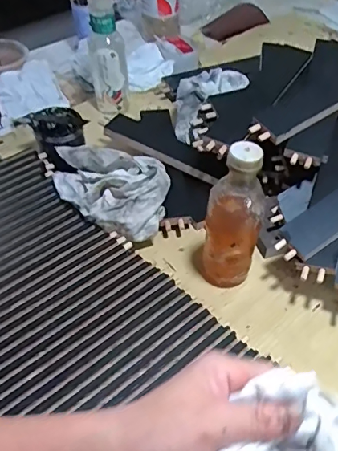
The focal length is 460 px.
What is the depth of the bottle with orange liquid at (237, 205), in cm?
59.0
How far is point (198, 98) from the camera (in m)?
0.808
